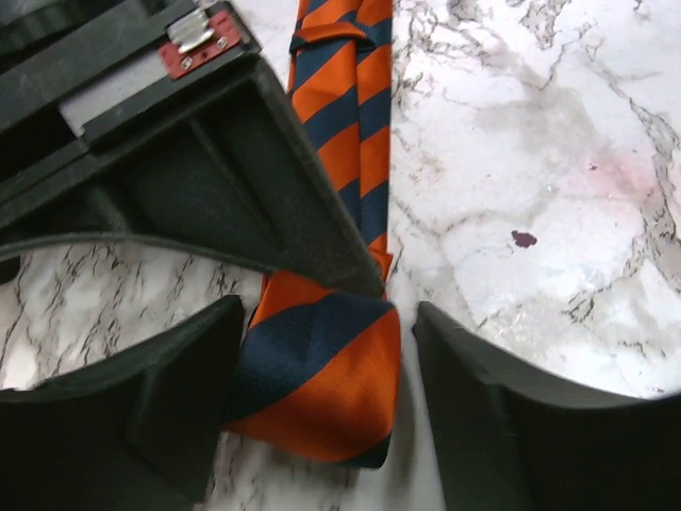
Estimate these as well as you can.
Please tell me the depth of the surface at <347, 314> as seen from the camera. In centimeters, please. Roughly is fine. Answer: About 12 centimeters
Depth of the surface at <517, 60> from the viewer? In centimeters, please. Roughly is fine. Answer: About 22 centimeters
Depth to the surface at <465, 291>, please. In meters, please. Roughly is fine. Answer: About 0.16 meters
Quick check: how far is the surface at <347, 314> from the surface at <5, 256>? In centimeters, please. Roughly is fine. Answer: About 10 centimeters
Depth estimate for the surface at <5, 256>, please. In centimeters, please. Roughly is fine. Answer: About 12 centimeters
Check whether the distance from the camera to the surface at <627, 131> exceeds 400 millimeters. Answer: No
